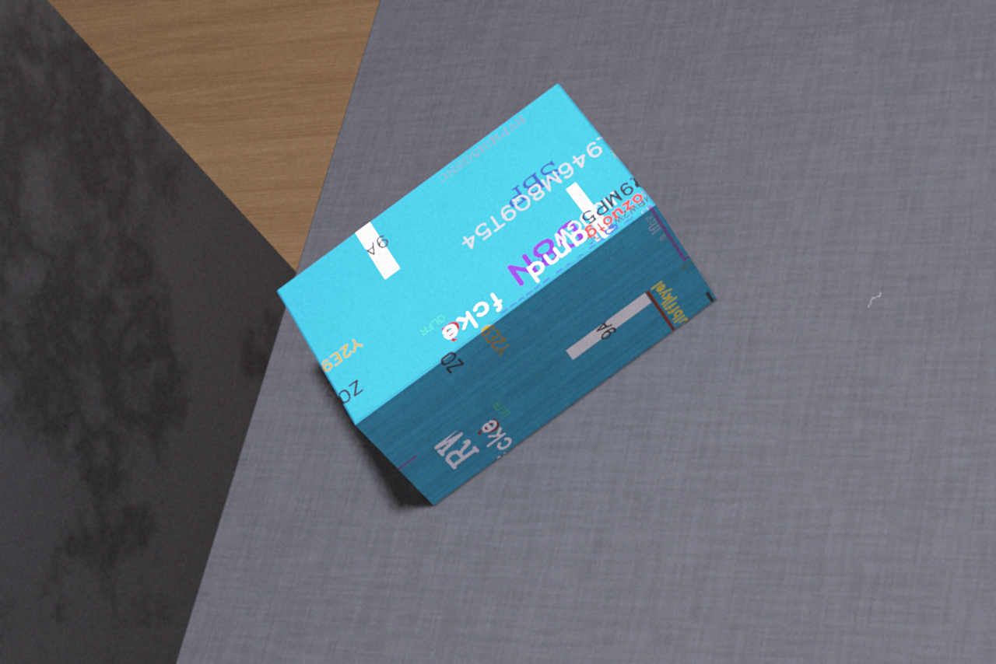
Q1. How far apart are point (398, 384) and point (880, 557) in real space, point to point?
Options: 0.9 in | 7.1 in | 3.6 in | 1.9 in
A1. 7.1 in

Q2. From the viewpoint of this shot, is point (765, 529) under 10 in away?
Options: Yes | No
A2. No

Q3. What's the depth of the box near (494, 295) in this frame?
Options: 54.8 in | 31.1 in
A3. 31.1 in

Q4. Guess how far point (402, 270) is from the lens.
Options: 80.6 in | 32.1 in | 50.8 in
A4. 32.1 in

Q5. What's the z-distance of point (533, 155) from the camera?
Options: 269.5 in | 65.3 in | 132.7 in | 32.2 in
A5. 32.2 in

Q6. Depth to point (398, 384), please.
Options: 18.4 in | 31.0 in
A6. 31.0 in

